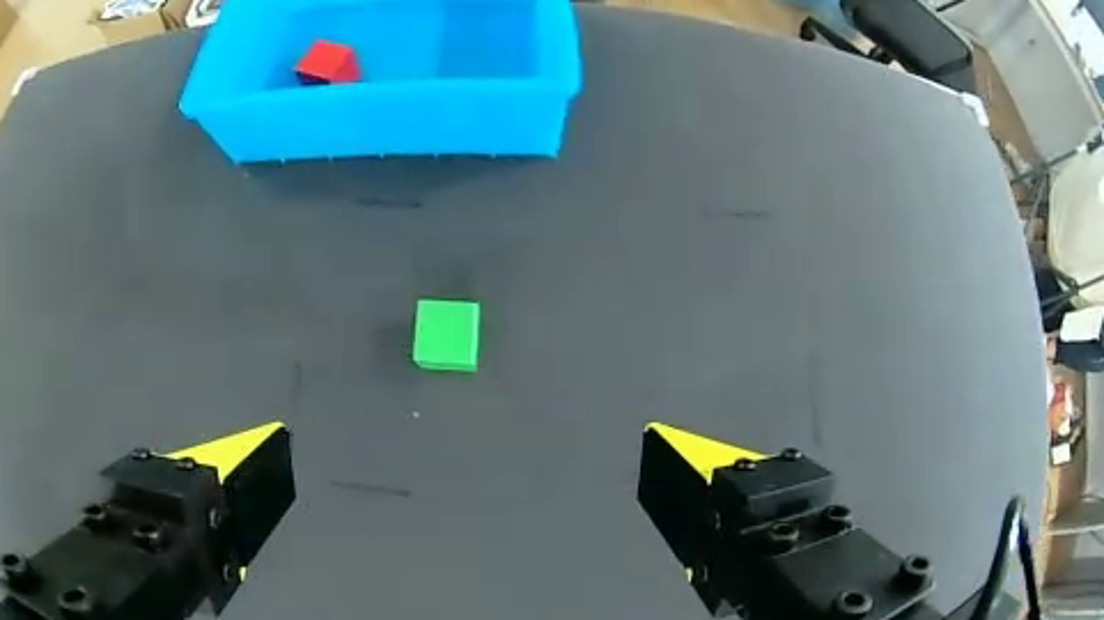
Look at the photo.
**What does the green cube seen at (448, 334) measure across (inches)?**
1.2 in

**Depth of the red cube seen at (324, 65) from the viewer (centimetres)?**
27.9 cm

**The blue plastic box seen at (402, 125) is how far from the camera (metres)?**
0.257 m

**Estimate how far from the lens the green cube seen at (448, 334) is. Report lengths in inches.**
8.8 in

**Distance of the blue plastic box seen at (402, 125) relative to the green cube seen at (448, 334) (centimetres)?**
11.7 cm

